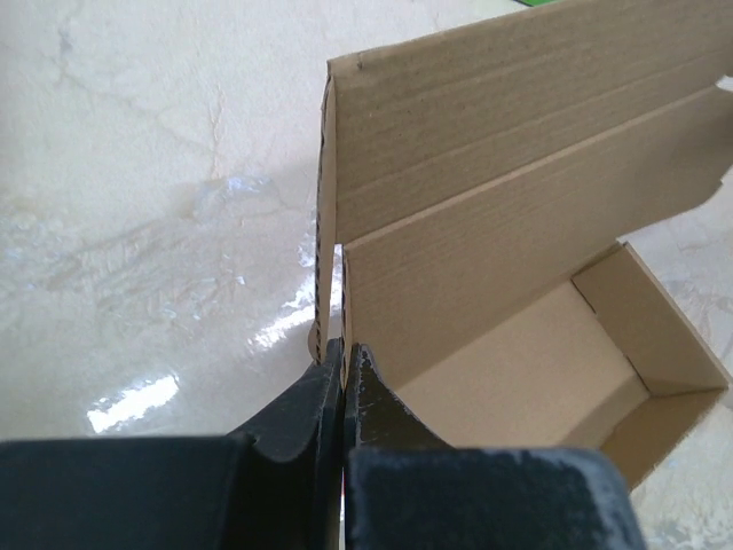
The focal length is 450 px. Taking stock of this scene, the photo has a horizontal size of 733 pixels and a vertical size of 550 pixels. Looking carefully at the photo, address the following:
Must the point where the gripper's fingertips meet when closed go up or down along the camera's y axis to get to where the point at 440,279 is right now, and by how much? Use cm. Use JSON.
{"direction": "up", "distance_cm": 2.4}

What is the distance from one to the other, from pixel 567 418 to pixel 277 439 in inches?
9.07

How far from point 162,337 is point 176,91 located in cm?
14.7

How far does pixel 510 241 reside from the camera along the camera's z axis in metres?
0.181

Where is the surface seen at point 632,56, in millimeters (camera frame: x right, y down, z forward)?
(76, -65, 130)

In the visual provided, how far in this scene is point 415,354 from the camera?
22.1 centimetres

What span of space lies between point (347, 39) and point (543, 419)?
0.271m

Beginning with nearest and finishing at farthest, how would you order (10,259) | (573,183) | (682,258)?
(573,183)
(10,259)
(682,258)

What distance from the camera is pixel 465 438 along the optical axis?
9.53 inches

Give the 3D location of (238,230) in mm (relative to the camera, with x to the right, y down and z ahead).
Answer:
(-77, -27, 253)

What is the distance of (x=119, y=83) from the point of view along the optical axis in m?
0.259

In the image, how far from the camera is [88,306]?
22.8 cm

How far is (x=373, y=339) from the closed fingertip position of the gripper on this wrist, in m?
0.036

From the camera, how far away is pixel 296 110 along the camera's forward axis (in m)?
0.278

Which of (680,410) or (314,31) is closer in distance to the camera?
(680,410)

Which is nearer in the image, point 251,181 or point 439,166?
point 439,166

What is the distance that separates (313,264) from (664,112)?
179 millimetres

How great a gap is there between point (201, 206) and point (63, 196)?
71mm

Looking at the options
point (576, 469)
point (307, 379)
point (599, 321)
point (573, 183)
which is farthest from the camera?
point (599, 321)

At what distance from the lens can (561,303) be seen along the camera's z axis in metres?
0.279

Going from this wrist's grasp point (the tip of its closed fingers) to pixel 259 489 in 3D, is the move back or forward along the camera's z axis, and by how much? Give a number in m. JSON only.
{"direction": "back", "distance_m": 0.104}

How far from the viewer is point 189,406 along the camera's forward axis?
227mm

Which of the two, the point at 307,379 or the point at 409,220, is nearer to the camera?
the point at 307,379

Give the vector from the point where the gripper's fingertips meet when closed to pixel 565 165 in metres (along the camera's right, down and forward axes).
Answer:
(0.075, -0.064, 0.008)

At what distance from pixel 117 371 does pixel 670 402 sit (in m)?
0.302

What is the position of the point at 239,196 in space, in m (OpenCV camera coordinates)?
(-0.078, -0.048, 0.258)

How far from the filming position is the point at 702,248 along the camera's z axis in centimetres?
32.0
